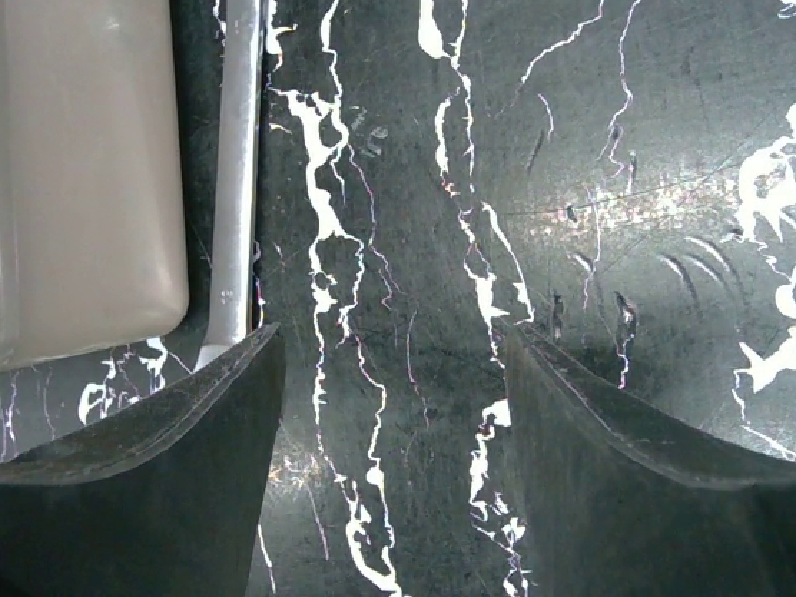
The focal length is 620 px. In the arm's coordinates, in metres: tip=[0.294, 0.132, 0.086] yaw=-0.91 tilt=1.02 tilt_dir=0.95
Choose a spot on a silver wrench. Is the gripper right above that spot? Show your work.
Silver wrench: at (239, 125)
Where the gripper would land: (482, 328)
Offset right in the image ≈ -0.099 m
Offset up in the image ≈ 0.083 m
Image right, in the arm's axes = (cos(yaw), sin(yaw)) = (cos(-0.91), sin(-0.91)) = (0.614, -0.790)
Image up, in the arm's axes = (-sin(yaw), cos(yaw)) = (0.790, 0.614)
Move = offset right · image right + offset up · image up = -0.099 · (0.614, -0.790) + 0.083 · (0.790, 0.614) = (0.005, 0.129) m
Goal = tip + move = (0.294, 0.132) + (0.005, 0.129) = (0.299, 0.261) m
Distance to move = √(0.005² + 0.129²) = 0.129 m
Lined up (within 0.02 m)? 0.129 ≥ 0.02, so no
